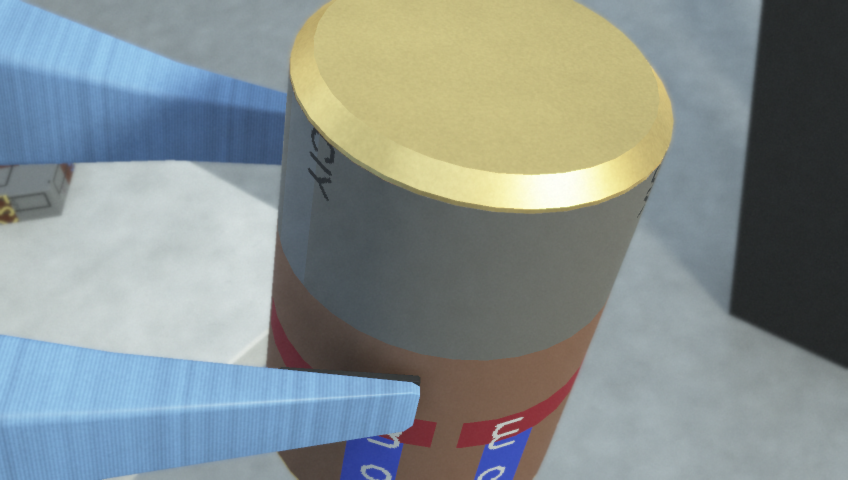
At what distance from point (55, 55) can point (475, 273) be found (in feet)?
0.40

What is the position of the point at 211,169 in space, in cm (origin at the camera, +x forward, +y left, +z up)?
(225.3, 45.6, 15.1)

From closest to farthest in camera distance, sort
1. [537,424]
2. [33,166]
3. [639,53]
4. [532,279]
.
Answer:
1. [532,279]
2. [639,53]
3. [537,424]
4. [33,166]

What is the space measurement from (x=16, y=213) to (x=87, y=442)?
707 mm

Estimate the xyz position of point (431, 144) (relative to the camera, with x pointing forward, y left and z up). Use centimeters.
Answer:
(17.7, -0.1, 1.6)

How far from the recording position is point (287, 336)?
0.22 meters

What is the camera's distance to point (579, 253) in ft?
0.62

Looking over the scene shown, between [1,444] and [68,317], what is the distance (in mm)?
608

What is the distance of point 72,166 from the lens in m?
0.88

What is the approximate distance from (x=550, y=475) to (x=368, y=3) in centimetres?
145.4

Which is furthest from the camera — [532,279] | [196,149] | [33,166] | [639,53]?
[33,166]

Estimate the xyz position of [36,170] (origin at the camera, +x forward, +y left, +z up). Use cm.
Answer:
(84.4, 31.2, 5.6)

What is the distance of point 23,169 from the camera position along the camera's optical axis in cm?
84.8

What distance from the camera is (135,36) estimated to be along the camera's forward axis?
270.6 cm

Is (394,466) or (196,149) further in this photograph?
(196,149)

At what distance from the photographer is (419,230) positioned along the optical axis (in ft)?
0.59

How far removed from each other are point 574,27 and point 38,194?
0.70 m

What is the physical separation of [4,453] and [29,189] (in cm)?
69.3

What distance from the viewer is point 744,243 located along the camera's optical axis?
1646mm

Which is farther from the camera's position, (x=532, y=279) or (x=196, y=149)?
(x=196, y=149)

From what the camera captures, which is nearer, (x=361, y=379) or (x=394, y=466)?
(x=361, y=379)

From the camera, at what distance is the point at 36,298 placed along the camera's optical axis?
0.78 meters

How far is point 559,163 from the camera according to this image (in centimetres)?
17.8
